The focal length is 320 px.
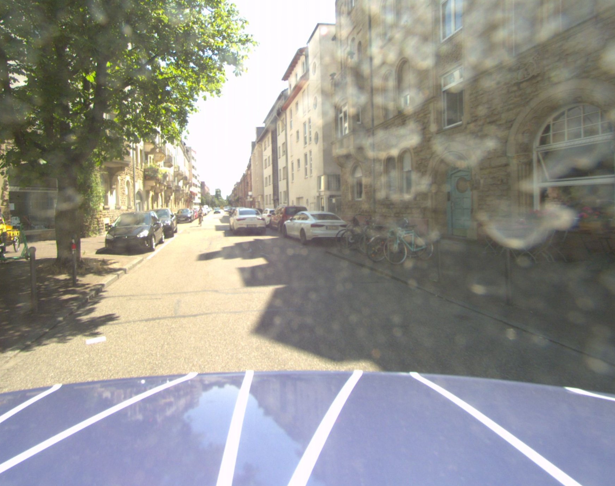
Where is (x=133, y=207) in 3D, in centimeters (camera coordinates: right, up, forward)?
(-1417, 282, 2371)

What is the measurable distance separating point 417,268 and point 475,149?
5007 mm

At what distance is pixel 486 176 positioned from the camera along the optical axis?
35.2 ft

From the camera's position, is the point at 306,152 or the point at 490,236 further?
the point at 306,152

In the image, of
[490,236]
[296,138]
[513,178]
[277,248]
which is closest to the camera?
[513,178]

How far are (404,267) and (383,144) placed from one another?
9338mm

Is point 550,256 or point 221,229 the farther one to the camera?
point 221,229

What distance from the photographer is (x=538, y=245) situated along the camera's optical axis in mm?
9122

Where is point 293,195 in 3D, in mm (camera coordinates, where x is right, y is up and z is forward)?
(-1643, 4945, 33305)

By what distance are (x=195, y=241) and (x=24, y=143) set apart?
10.3 meters

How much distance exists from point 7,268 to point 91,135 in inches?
189

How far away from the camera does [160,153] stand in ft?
112

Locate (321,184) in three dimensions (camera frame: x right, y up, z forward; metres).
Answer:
(0.91, 4.75, 25.96)

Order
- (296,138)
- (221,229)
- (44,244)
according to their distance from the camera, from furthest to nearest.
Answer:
1. (296,138)
2. (221,229)
3. (44,244)

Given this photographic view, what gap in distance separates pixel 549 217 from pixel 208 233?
15.5 metres

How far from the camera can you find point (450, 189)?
42.2 ft

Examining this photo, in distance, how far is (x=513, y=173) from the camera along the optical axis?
9.91 metres

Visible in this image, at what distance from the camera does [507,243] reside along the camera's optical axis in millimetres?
9372

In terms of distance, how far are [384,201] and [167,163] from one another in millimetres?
34911

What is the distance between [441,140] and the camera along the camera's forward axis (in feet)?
40.6

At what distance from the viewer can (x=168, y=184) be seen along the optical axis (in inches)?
1629

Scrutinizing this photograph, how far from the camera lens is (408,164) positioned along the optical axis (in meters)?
14.8
